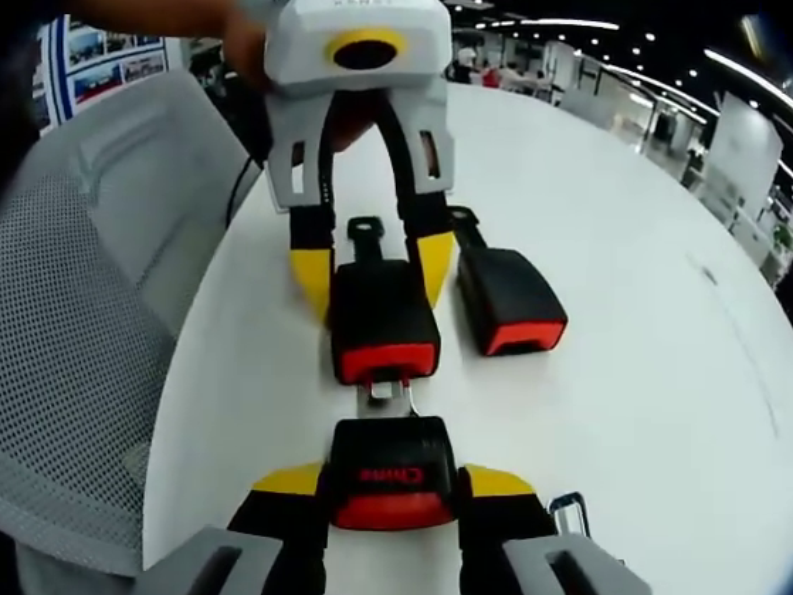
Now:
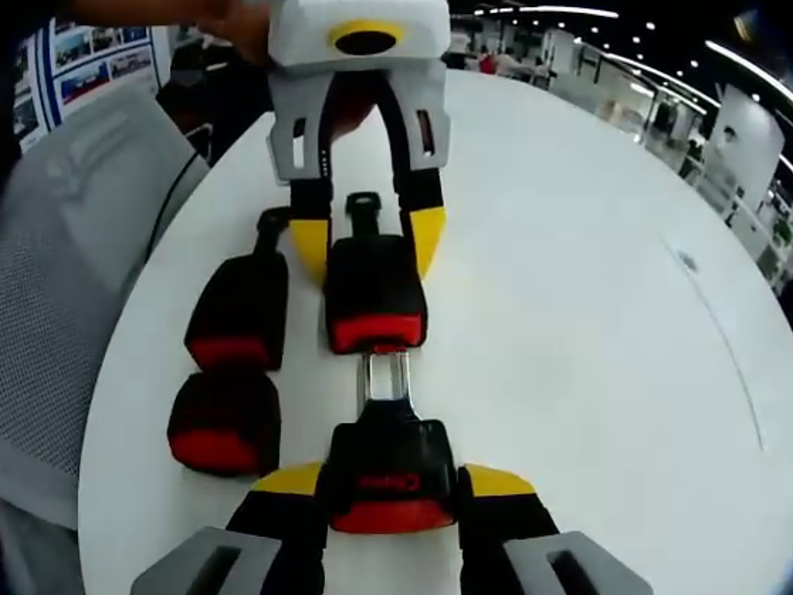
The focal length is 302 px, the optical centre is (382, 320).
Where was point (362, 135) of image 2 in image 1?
hidden
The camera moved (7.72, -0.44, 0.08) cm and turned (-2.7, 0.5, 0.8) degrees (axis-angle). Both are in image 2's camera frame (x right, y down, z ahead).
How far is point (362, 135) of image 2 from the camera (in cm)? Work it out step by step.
Match in image 1: hidden, so can't triangulate
Depth by eye ~ 36.8 cm
